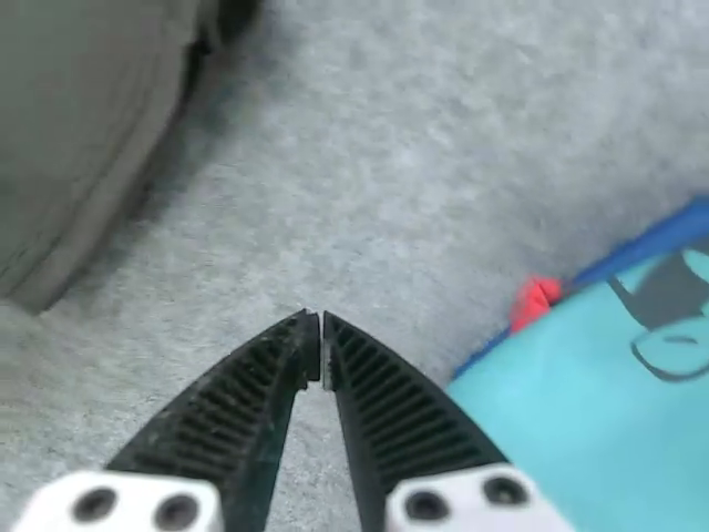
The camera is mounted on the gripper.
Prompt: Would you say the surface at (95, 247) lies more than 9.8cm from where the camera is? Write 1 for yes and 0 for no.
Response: 1

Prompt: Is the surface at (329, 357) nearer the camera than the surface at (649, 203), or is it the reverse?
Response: surface at (329, 357)

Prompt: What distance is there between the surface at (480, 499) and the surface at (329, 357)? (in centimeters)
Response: 5.4

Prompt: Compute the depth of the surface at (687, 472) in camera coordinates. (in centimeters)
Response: 16.7

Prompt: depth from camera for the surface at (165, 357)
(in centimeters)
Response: 22.0

